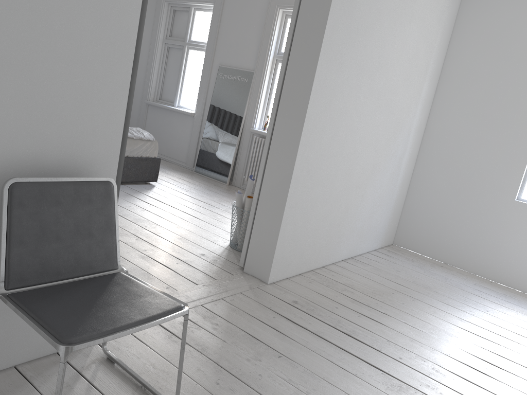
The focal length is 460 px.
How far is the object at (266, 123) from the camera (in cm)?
593.5
